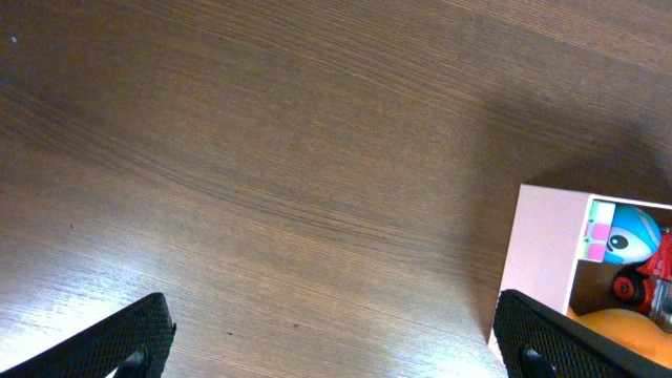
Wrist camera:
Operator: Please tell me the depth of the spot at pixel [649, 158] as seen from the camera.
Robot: 0.365 meters
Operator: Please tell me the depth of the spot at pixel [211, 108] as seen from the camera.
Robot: 0.360 meters
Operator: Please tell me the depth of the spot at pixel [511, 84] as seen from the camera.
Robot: 0.359 meters
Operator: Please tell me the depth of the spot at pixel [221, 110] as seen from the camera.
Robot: 0.360 meters
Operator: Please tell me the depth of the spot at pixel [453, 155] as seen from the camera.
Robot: 0.365 meters
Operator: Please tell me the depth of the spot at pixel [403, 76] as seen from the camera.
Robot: 0.358 meters
